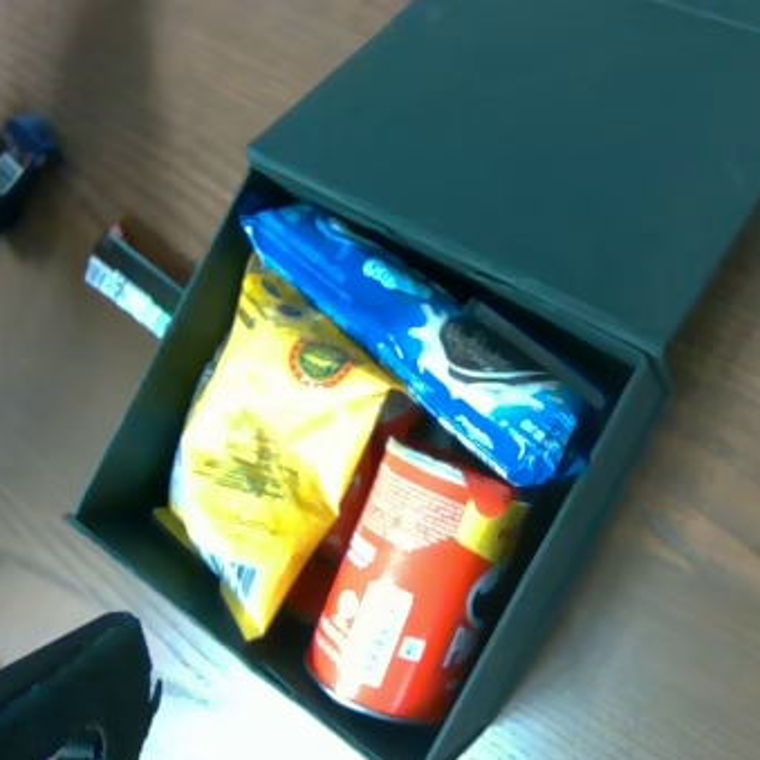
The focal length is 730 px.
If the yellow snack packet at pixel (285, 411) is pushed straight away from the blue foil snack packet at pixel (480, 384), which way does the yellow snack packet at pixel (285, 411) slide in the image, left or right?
left
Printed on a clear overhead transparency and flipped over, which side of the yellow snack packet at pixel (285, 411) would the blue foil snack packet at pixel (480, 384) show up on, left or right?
left
